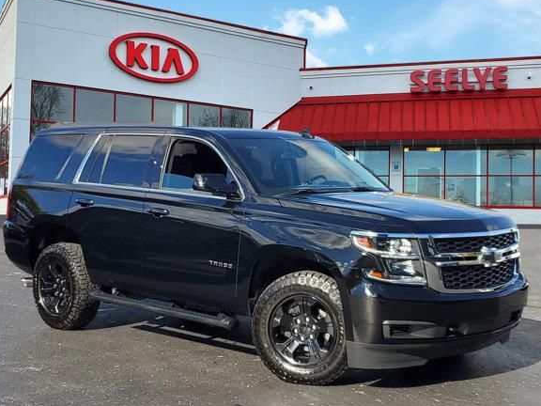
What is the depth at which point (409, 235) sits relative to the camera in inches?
166

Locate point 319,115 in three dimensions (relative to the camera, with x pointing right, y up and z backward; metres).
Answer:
(2.26, 4.03, -28.93)

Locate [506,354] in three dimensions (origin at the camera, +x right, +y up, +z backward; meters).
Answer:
(2.11, -1.35, -5.62)

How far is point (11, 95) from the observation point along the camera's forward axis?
25444 millimetres

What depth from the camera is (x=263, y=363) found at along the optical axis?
5020 millimetres

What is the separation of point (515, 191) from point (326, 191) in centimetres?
2439

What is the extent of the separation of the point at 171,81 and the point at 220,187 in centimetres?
2373

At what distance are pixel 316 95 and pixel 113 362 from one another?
2599 centimetres

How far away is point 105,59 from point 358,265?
24.2m

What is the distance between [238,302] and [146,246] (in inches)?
41.9

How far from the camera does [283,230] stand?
4676 millimetres

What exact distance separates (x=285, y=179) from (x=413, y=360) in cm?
181

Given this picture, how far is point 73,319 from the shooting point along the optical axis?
624 cm

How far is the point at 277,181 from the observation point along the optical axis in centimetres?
521

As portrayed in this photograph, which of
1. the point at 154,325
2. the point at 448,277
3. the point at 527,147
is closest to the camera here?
the point at 448,277

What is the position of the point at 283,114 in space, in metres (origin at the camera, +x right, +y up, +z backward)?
(0.61, 4.23, -30.05)

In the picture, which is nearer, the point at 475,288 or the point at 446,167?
the point at 475,288

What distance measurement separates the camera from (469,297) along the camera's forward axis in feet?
14.1

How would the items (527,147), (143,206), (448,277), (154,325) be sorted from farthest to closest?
(527,147)
(154,325)
(143,206)
(448,277)

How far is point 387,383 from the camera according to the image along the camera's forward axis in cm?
471

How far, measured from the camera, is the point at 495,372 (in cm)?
504

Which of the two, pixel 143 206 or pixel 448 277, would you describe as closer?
pixel 448 277

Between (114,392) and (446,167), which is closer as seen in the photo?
(114,392)
